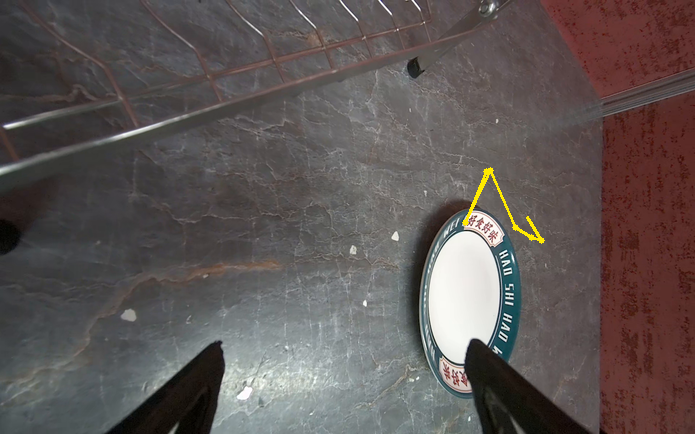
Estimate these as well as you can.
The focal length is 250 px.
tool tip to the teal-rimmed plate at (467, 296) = 22.7 cm
